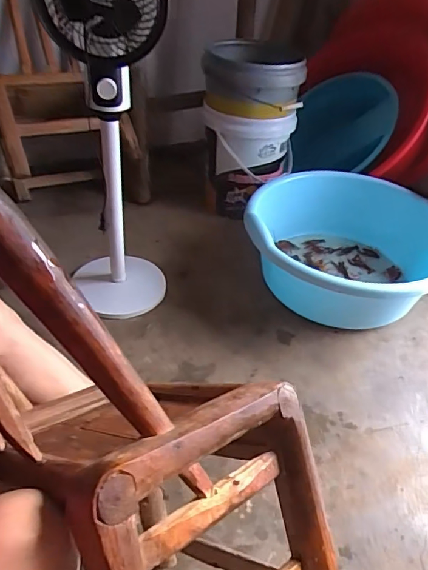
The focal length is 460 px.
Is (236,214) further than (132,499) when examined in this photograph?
Yes

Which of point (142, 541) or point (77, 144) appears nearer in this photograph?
point (142, 541)

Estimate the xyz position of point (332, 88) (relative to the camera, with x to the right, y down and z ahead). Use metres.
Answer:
(0.409, -0.672, 1.613)

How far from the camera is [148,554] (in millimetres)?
380

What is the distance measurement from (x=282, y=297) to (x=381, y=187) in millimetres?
484

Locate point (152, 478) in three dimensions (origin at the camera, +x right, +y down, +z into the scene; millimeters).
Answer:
(-50, 159, 377)

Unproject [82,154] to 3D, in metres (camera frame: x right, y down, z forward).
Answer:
(-0.401, -0.398, 1.469)

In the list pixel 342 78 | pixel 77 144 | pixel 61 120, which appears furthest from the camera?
pixel 342 78

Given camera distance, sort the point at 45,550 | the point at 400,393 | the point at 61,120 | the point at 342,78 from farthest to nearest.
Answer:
the point at 342,78, the point at 61,120, the point at 400,393, the point at 45,550

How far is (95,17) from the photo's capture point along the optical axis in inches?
31.77

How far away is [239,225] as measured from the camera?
4.925 feet

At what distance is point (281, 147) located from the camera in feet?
4.58

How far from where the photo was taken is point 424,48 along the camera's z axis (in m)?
1.49

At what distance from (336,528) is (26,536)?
25.56 inches

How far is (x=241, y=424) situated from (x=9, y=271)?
254 millimetres

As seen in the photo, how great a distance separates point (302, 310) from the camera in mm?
1191

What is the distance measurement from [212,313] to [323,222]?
485mm

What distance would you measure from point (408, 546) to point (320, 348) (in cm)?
47.4

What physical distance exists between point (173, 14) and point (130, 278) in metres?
0.70

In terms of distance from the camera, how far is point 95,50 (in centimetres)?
83.2

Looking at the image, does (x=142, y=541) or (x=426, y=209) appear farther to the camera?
(x=426, y=209)

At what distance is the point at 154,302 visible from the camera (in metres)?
1.23

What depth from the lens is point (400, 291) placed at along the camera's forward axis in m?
1.03
